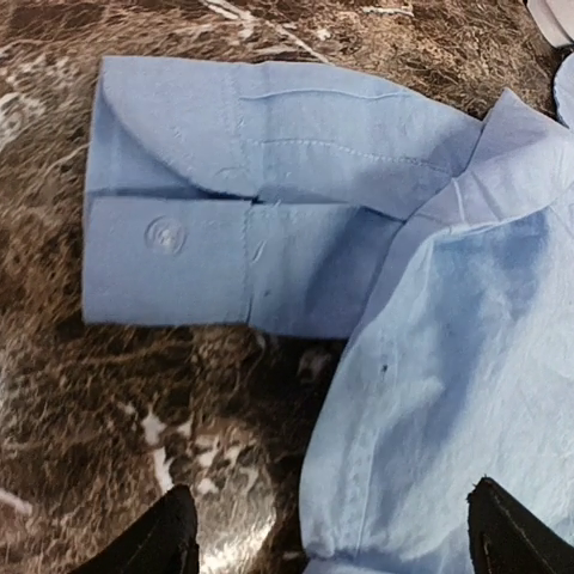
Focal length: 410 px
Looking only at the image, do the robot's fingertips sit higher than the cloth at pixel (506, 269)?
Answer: No
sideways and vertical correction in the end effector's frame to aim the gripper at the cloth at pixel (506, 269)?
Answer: Right: 7.2 cm and up: 3.0 cm
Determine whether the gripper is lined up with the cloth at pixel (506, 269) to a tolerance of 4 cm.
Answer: No
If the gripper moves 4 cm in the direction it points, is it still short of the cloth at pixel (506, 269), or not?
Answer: Yes
